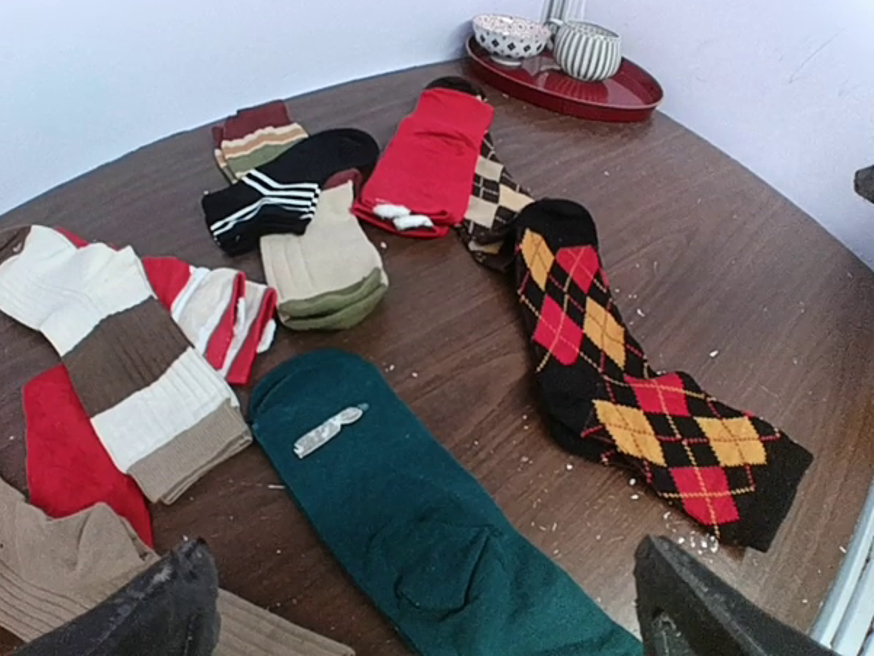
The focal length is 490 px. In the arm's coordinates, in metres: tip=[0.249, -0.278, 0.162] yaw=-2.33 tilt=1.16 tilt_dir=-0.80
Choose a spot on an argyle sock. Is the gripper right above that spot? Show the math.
Argyle sock: pixel (707, 456)
Going straight down, the gripper lands at: (403, 629)
Gap right in the image ~ 0.181 m
Gap up in the image ~ 0.086 m
Image right, in the arm's axes = (cos(yaw), sin(yaw)) = (cos(-2.33), sin(-2.33)) = (-0.688, -0.725)
Image up, in the arm's axes = (-sin(yaw), cos(yaw)) = (0.725, -0.688)
Move = gap right * image right + gap up * image up = 0.181 * (-0.688, -0.725) + 0.086 * (0.725, -0.688) = (-0.062, -0.190) m
Goal = tip + move = (0.249, -0.278) + (-0.062, -0.190) = (0.187, -0.468) m
Distance to move = sqrt((-0.062)**2 + (-0.190)**2) = 0.200 m
Lined up (within 0.02 m)? 0.200 >= 0.02, so no
